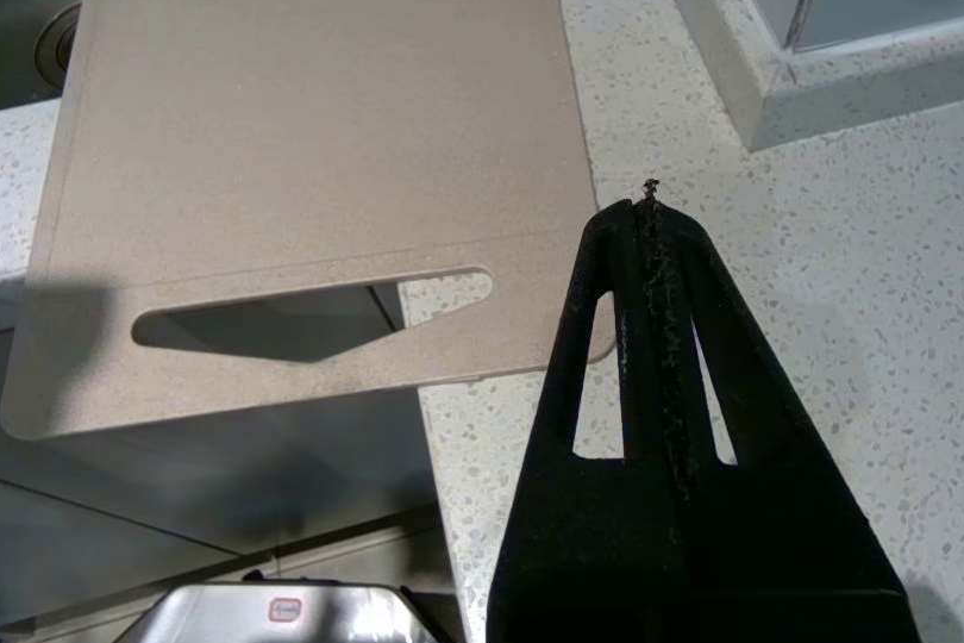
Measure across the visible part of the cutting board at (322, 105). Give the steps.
Actual size ≈ 24.8 cm
Edge pixels: (55, 142), (570, 71)
Apparent size = √((570 - 55)² + (142 - 71)²) = 520 px
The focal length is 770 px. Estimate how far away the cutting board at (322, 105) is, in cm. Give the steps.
Distance from the camera = focal length × actual size / apparent size = 770 × 24.8 / 520 = 36.7 cm
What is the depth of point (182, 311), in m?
0.333
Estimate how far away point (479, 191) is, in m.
0.346
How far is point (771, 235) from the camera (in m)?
0.336
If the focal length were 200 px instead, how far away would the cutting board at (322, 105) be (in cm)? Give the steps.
Distance from the camera = focal length × actual size / apparent size = 200 × 24.8 / 520 = 9.5 cm
